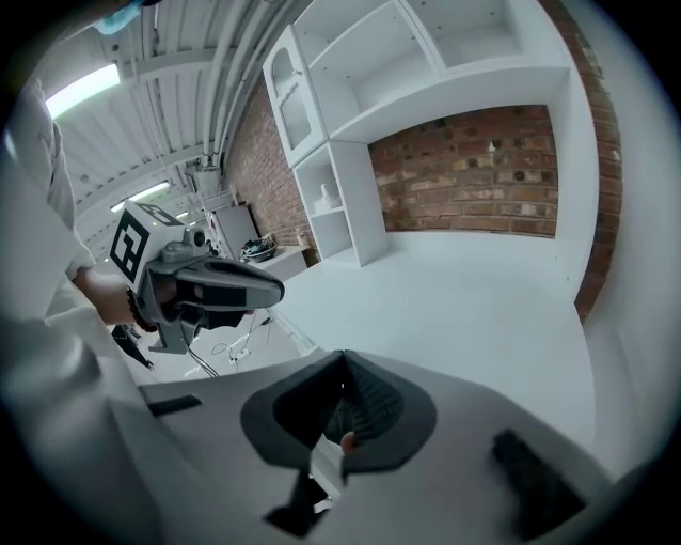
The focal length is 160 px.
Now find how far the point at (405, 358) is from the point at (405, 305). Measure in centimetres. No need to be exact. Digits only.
16
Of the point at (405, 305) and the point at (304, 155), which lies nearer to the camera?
point at (405, 305)
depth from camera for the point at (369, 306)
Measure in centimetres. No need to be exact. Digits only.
44
